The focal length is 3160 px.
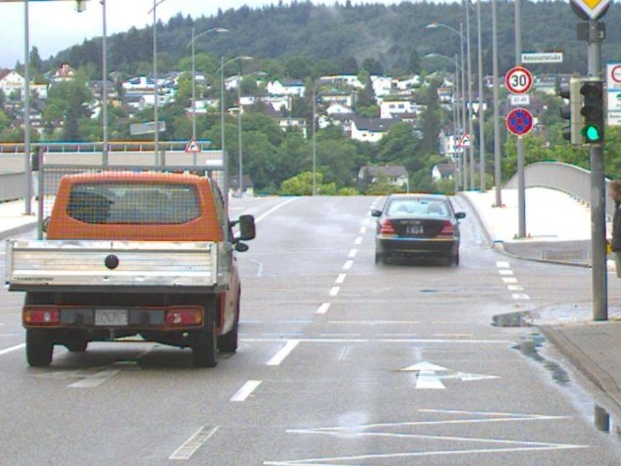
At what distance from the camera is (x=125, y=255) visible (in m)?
29.9

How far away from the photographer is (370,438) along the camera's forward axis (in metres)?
21.3

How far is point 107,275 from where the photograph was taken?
29.9 metres

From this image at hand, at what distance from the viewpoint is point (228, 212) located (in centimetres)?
3209

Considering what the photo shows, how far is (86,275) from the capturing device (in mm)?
29944

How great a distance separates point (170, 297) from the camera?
32233mm

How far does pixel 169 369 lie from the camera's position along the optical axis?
98.9 ft

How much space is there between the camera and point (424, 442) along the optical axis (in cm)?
2070

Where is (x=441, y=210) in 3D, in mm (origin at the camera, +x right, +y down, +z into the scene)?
(2593, -444, 62486)

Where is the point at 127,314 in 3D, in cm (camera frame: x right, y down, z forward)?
(-173, 77, 3005)

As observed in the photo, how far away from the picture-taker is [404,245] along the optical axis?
62.2 meters
